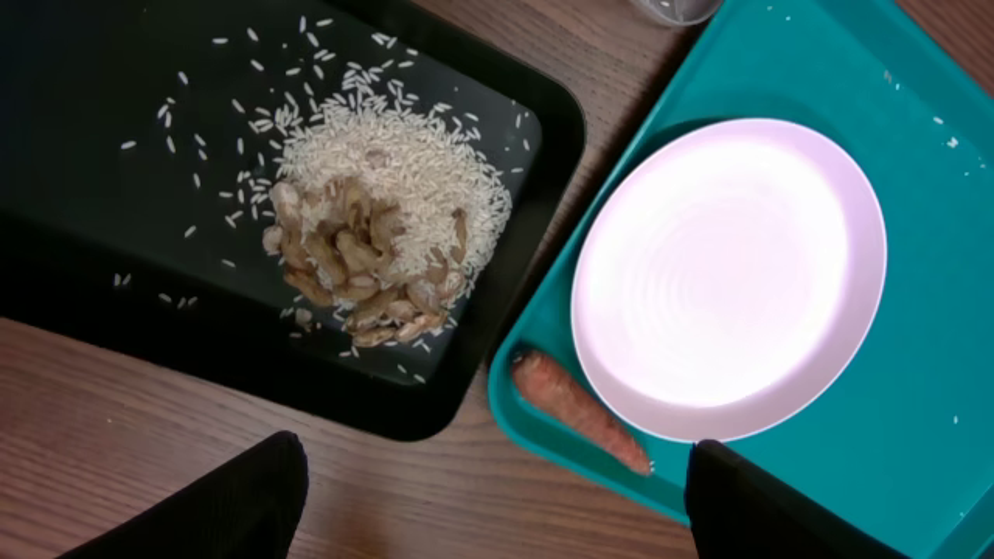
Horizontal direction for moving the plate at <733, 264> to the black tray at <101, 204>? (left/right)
left
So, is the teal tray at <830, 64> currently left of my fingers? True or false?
false
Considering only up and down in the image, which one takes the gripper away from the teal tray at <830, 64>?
down
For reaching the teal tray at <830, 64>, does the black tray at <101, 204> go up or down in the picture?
up
